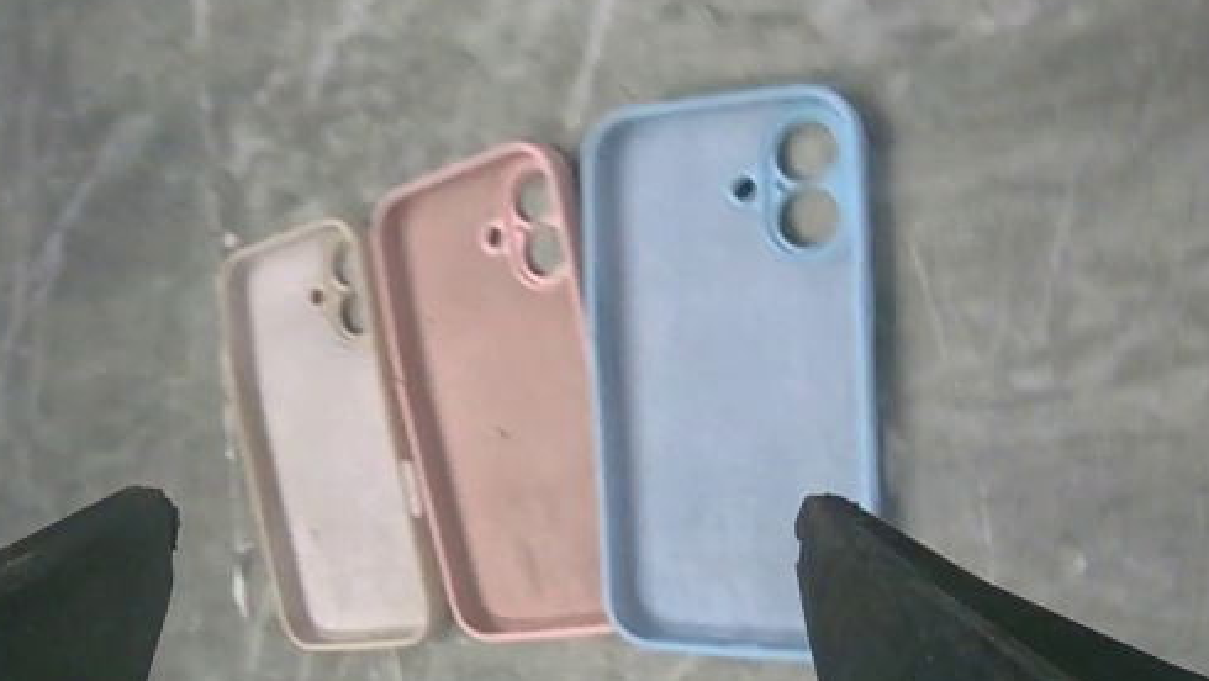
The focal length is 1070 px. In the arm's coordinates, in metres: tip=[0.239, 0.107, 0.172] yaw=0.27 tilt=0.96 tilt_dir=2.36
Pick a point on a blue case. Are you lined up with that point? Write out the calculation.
Blue case: at (729, 312)
Where the gripper would land if lowered vertically: (864, 406)
Gap right in the image ≈ -0.040 m
Gap up in the image ≈ 0.025 m
Image right, in the arm's axes = (cos(yaw), sin(yaw)) = (cos(0.27), sin(0.27)) = (0.964, 0.267)
Image up, in the arm's axes = (-sin(yaw), cos(yaw)) = (-0.267, 0.964)
Move = gap right × image right + gap up × image up = -0.040 × (0.964, 0.267) + 0.025 × (-0.267, 0.964) = (-0.045, 0.013) m
Goal = tip + move = (0.239, 0.107) + (-0.045, 0.013) = (0.194, 0.120) m
Distance to move = √((-0.045)² + 0.013²) = 0.047 m
Lined up (within 0.02 m)? 0.047 ≥ 0.02, so no
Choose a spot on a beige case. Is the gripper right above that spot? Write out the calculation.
Beige case: at (329, 472)
Where the gripper would land if lowered vertically: (864, 406)
Gap right in the image ≈ -0.194 m
Gap up in the image ≈ -0.036 m
Image right, in the arm's axes = (cos(yaw), sin(yaw)) = (cos(0.27), sin(0.27)) = (0.964, 0.267)
Image up, in the arm's axes = (-sin(yaw), cos(yaw)) = (-0.267, 0.964)
Move = gap right × image right + gap up × image up = -0.194 × (0.964, 0.267) + (-0.036) × (-0.267, 0.964) = (-0.177, -0.087) m
Goal = tip + move = (0.239, 0.107) + (-0.177, -0.087) = (0.062, 0.020) m
Distance to move = √((-0.177)² + (-0.087)²) = 0.197 m
Lined up (within 0.02 m)? 0.197 ≥ 0.02, so no
